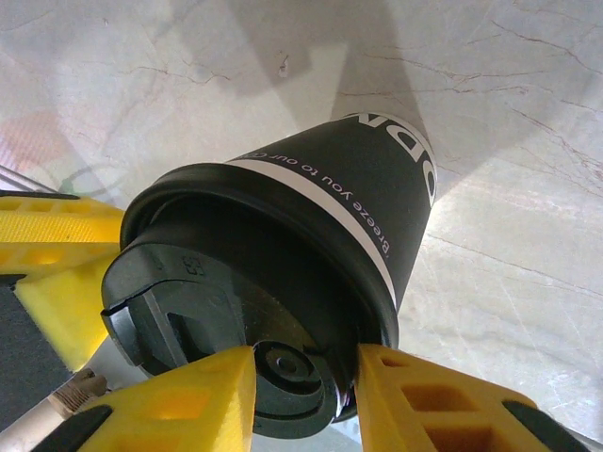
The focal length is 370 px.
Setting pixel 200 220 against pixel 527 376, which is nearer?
pixel 200 220

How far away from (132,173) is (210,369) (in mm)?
270

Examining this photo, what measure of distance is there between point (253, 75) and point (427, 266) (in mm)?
140

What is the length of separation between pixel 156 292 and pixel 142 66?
197 millimetres

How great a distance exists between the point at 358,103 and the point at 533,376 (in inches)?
6.86

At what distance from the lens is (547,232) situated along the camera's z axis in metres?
0.160

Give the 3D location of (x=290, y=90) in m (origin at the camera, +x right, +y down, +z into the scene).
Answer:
(-0.003, -0.071, 0.192)

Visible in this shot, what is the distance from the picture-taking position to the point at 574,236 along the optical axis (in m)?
0.155

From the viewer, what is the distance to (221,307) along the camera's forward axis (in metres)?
0.089

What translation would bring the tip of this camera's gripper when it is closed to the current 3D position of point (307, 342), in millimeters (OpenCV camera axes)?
(1, -10, -12)

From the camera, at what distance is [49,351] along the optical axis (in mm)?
109

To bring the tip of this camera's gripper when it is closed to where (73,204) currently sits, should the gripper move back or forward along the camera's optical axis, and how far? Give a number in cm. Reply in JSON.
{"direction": "forward", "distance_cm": 5.7}

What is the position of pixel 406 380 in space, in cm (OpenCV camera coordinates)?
(2.1, 3.0, 7.1)

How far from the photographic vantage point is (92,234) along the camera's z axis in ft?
0.465

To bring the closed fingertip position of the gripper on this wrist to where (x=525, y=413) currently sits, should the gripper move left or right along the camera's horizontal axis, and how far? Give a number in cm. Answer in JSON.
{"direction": "right", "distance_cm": 3.5}

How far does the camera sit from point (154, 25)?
0.218 meters

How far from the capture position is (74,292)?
111 millimetres

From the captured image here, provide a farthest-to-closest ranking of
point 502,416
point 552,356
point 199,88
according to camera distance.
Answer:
1. point 199,88
2. point 552,356
3. point 502,416

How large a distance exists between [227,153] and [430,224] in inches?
5.18

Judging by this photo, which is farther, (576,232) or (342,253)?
(576,232)

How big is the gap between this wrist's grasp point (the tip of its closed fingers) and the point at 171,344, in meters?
0.043

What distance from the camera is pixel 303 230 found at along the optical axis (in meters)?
0.082

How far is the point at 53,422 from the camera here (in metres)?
0.683

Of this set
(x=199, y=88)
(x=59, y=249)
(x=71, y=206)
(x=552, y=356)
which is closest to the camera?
(x=59, y=249)

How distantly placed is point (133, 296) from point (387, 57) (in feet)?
0.452

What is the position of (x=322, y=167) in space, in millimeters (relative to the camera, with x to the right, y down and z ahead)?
(7, -17, 104)

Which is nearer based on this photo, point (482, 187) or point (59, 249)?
point (59, 249)
